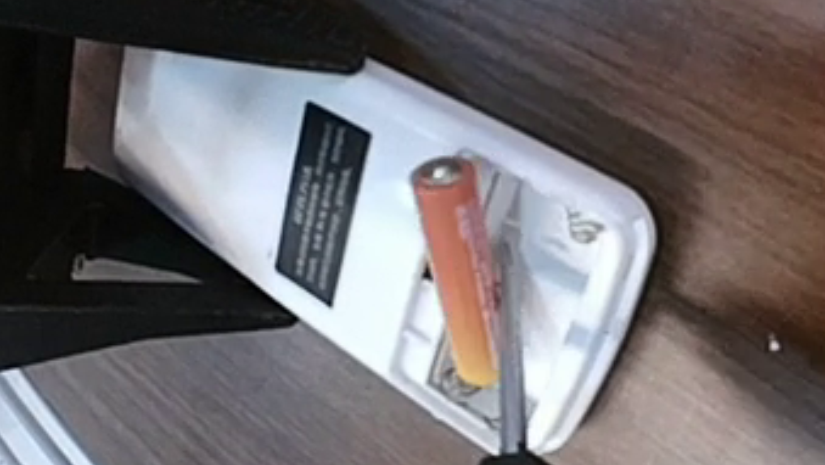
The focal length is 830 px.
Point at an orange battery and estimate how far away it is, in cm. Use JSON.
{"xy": [446, 186], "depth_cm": 13.1}
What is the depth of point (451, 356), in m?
0.146
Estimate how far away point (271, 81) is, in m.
0.152
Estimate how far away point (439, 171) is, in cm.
13.5
